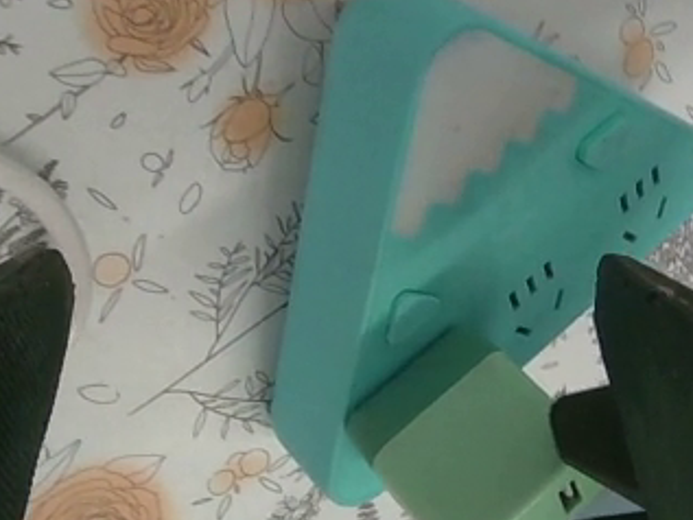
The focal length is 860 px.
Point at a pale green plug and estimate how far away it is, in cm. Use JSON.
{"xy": [473, 475], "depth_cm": 18.6}
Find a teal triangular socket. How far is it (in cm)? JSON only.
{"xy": [506, 184], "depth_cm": 20.2}
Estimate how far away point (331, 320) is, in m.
0.21
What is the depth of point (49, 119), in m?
0.19
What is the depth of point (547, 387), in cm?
29.5
